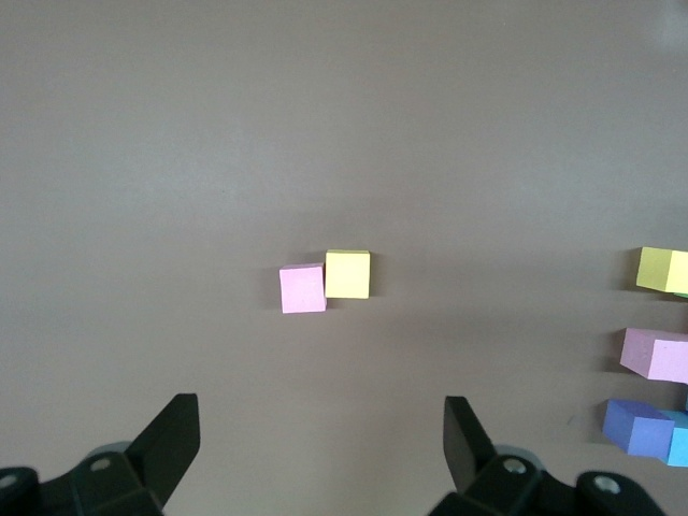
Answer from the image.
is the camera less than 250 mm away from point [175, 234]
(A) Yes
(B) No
(B)
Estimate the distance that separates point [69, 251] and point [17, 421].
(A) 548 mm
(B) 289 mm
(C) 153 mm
(B)
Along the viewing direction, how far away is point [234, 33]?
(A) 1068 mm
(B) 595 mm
(B)
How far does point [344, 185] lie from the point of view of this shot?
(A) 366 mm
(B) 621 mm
(B)
